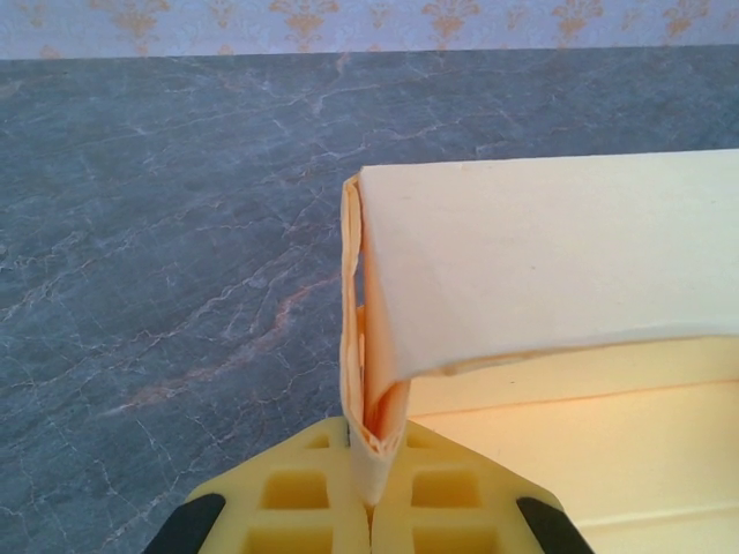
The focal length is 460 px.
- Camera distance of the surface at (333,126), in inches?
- 14.4 inches
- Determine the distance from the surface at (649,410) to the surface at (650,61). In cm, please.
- 51.1 centimetres
